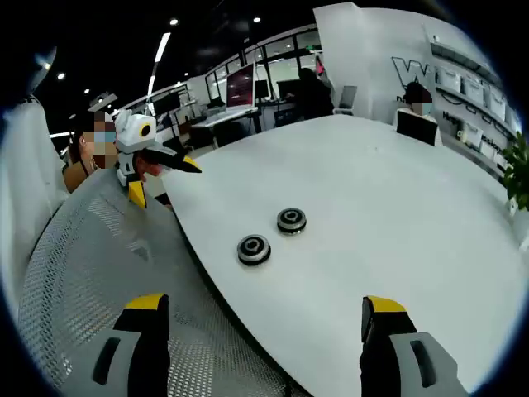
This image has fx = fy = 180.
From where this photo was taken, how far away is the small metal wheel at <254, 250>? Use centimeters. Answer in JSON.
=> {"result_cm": 21.4}
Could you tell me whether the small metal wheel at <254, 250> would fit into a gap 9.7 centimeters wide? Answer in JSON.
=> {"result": true}
